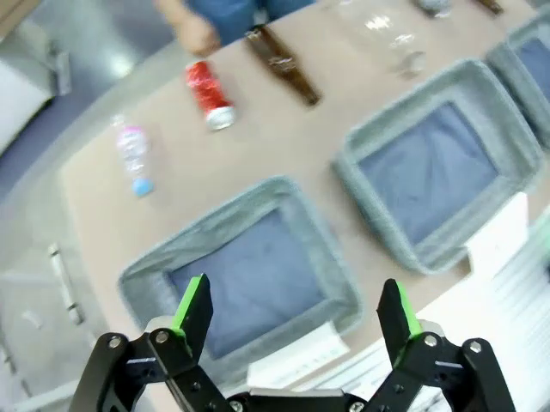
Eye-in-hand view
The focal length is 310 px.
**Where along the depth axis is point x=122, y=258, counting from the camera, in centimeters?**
Approximately 51.6 cm.

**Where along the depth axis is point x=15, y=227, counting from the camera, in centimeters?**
Approximately 165.2 cm.

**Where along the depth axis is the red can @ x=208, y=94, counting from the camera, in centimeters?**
Approximately 49.5 cm.

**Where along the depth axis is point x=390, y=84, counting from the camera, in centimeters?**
Approximately 49.4 cm.

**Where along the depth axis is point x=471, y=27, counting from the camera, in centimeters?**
Approximately 48.6 cm.

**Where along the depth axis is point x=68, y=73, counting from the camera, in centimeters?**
Approximately 179.2 cm.

